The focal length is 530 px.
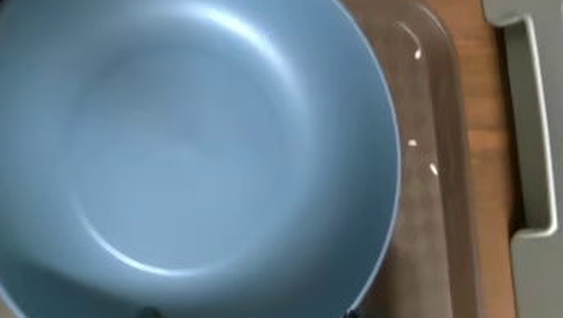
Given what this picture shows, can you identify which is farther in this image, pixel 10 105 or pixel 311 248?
pixel 311 248

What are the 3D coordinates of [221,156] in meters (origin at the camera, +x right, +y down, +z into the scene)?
(-0.032, -0.001, 0.282)

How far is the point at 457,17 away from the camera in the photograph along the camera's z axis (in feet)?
1.255

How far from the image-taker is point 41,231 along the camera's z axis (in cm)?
22.6

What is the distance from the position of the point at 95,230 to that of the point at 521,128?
11.79 inches

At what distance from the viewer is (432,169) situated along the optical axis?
356 mm

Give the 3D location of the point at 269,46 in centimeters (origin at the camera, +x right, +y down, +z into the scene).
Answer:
(-0.7, -6.1, 28.8)

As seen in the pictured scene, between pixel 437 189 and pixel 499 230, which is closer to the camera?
pixel 437 189

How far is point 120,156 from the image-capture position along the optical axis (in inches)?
10.06

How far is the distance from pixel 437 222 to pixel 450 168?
0.119 feet

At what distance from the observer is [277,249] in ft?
0.939

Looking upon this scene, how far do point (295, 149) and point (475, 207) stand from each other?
15.0cm

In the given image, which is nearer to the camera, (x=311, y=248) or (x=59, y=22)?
(x=59, y=22)

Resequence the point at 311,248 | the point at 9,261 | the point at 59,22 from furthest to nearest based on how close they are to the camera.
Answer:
the point at 311,248 > the point at 59,22 > the point at 9,261

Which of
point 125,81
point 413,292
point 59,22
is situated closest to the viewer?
point 59,22

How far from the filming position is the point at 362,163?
0.285 meters

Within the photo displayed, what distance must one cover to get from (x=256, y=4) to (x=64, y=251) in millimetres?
154

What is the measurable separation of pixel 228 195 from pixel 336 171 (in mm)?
60

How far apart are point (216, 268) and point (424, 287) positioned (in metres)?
0.144

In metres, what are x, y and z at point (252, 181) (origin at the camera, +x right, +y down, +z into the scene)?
(-0.016, 0.012, 0.290)

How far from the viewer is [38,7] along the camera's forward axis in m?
0.209

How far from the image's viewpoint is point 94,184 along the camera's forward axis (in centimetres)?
24.8

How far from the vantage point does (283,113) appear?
0.978 ft
